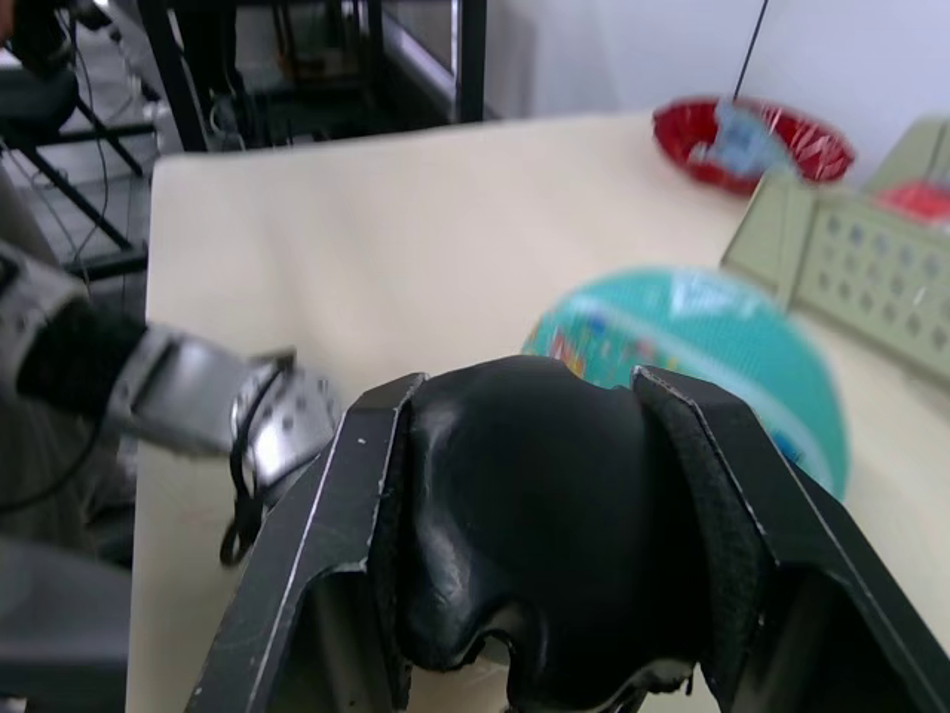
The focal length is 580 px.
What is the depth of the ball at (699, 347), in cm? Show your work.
True size: about 13.1 cm
Opposite edges: (577, 291), (841, 413)
Apparent size = sqrt((841 - 577)^2 + (413 - 291)^2) = 291 px
Distance from the camera = focal length * true size / apparent size = 580 * 13.1 / 291 = 26.1 cm
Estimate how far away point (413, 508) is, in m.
0.070
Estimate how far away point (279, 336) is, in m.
0.476
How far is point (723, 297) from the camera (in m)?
0.261
